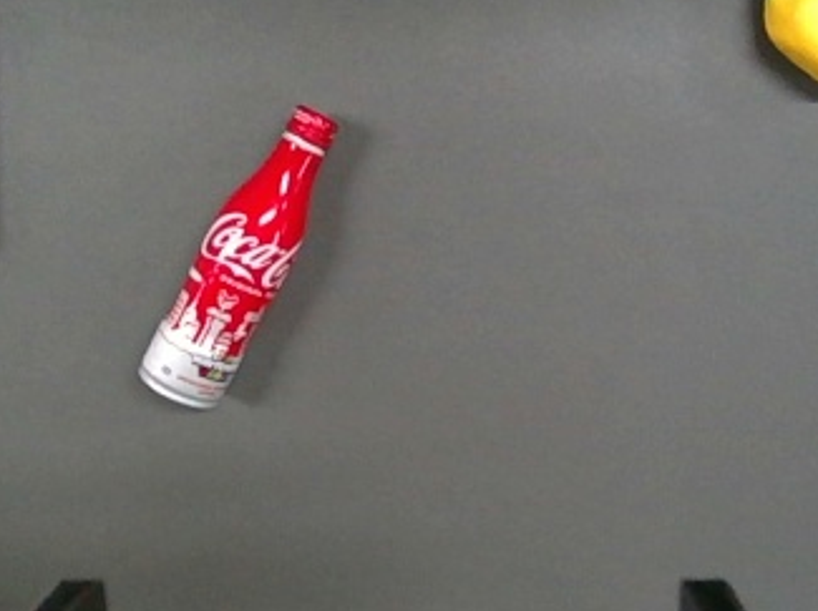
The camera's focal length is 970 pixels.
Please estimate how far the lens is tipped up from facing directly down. 8°
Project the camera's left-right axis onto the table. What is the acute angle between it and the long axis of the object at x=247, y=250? 62°
